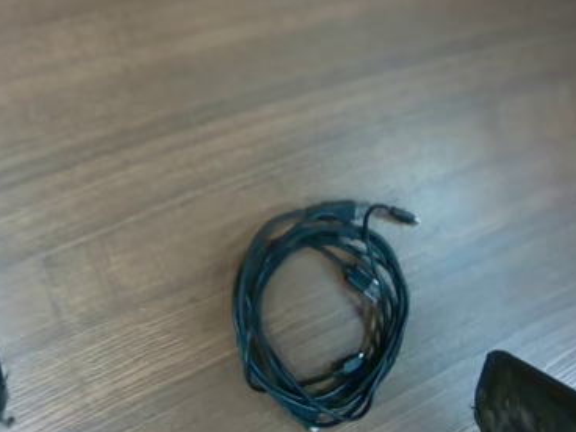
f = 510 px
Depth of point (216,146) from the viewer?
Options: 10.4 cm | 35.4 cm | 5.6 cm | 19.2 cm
35.4 cm
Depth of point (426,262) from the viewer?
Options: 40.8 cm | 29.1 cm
40.8 cm
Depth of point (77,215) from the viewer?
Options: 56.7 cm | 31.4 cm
31.4 cm
